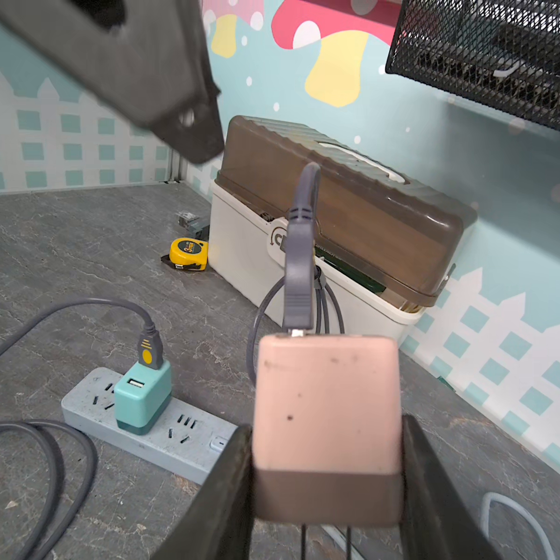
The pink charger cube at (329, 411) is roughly 40 mm across.
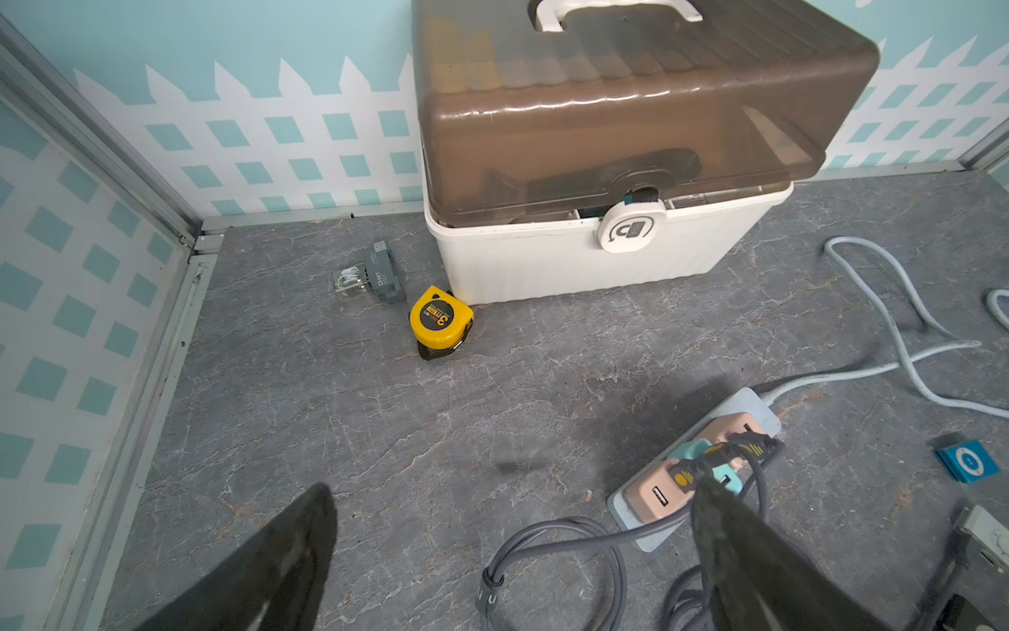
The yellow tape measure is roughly 61 mm across.
